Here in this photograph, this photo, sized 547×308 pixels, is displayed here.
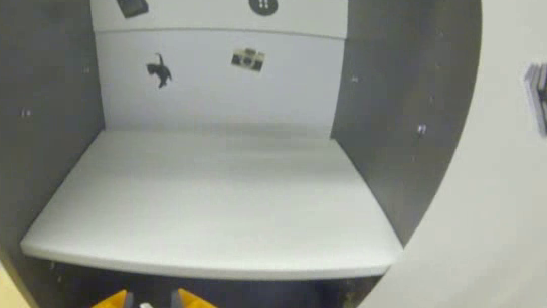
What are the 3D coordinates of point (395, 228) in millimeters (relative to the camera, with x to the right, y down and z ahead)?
(120, 75, 290)

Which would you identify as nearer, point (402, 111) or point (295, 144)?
point (402, 111)

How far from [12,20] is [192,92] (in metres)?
0.27

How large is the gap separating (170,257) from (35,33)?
257 mm

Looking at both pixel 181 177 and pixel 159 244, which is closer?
pixel 159 244

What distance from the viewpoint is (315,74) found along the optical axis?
0.44 metres

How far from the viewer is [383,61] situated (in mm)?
327

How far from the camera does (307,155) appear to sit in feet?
1.35

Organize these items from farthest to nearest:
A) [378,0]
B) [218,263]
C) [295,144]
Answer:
1. [295,144]
2. [378,0]
3. [218,263]

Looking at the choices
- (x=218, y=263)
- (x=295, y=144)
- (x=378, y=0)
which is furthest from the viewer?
(x=295, y=144)

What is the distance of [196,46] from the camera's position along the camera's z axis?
402 mm

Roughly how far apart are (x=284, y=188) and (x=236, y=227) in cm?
8.3

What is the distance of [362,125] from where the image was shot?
15.21 inches

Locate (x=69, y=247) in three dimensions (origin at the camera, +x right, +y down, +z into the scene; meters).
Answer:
(-0.150, 0.083, 0.206)

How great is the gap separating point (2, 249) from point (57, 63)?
220 mm

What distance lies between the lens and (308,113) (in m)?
0.47

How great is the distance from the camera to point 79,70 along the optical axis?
0.33 metres

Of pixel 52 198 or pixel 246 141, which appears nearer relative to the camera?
pixel 52 198

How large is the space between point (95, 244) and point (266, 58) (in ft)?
1.09

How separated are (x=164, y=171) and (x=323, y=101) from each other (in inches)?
9.98

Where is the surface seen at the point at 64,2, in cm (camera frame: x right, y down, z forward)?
(-20.9, -20.0, 27.4)

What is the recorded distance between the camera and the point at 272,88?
44.6cm

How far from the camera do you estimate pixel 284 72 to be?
1.434ft
